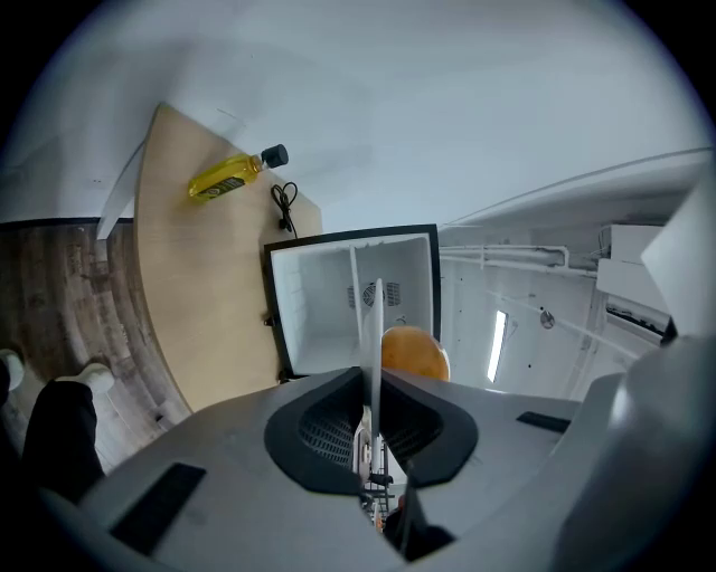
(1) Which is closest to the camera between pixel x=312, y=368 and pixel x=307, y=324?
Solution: pixel x=312, y=368
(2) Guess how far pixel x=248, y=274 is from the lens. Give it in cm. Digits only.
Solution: 38.2
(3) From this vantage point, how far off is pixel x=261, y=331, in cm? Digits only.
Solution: 40.8
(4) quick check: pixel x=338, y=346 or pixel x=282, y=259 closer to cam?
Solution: pixel x=282, y=259
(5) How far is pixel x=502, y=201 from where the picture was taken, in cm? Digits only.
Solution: 96.8
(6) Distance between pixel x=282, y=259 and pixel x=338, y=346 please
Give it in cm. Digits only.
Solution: 34.3
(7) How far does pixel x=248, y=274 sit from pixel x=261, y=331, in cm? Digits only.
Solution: 15.5
